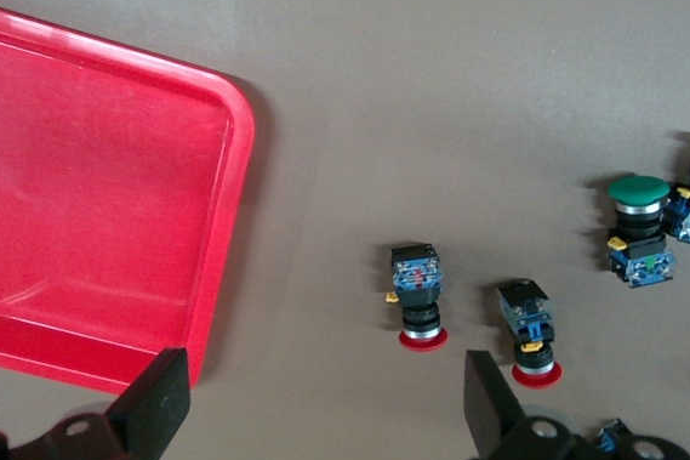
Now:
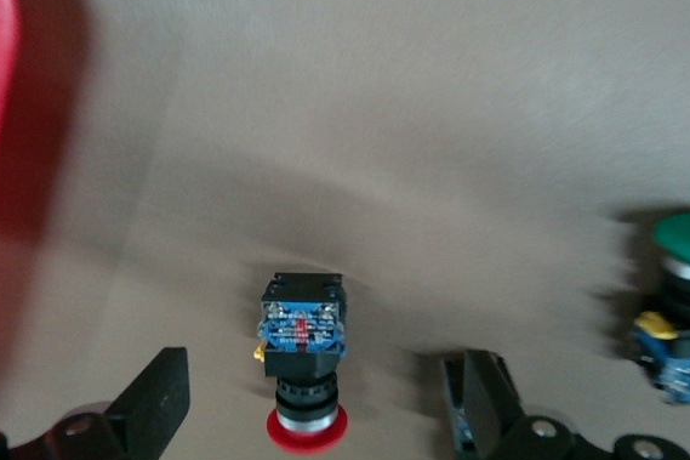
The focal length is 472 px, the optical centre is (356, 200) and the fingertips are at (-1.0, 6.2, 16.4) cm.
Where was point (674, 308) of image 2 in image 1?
[625, 232]
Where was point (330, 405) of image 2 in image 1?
[436, 322]
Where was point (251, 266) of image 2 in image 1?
[376, 247]
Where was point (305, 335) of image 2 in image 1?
[421, 278]
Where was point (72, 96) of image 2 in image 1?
[266, 165]
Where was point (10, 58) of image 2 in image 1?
[251, 153]
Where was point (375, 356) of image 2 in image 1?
[457, 291]
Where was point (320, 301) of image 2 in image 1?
[427, 257]
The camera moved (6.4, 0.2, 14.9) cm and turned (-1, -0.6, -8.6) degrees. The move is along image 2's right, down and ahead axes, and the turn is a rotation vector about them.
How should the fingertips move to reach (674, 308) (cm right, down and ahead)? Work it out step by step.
Same point in image 1: (625, 232)
Lens distortion: small
Corrected for the turn = (625, 232) rotated by (1, 0.6, 8.6) degrees = (624, 264)
Parallax in x = 624 - 674 = -50 px
Pixels from centre = 624 - 356 = 268 px
Depth = (focal length * move right - pixels from centre * move ahead) / parallax = (472 * 6.4 - 268 * 14.9) / (-50) = (3020.8 - 3993.2) / (-50) = -972.4 / (-50) = 19.4 cm
Right of the camera ≈ 13.3 cm
Down from the camera ≈ 4.5 cm
From the fingertips = (right, down, depth) - fingertips = (13.3, 4.5, 19.4) - (-1.0, 6.2, 16.4) = (14.3, -1.7, 3.0) cm
If I closed now, would that point be between the fingertips? no
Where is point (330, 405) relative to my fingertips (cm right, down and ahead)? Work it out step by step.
Same point in image 1: (436, 322)
Lens distortion: small
Corrected for the turn = (436, 322) rotated by (1, 0.6, 8.6) degrees = (422, 324)
Parallax in x = 422 - 330 = 92 px
Pixels from centre = 422 - 356 = 66 px
Depth = (focal length * move right - pixels from centre * move ahead) / parallax = (472 * 6.4 - 66 * 14.9) / 92 = (3020.8 - 983.4) / 92 = 2037.4 / 92 = 22.1 cm
Right of the camera = (x - centre x) * depth / focal length = (330 - 356) * 22.1 / 472 = -1.2 cm
Down from the camera = (y - centre y) * depth / focal length = (405 - 200) * 22.1 / 472 = 9.6 cm
From the fingertips = (right, down, depth) - fingertips = (-1.2, 9.6, 22.1) - (-1.0, 6.2, 16.4) = (-0.2, 3.4, 5.7) cm
If I closed now, would that point be between the fingertips? no
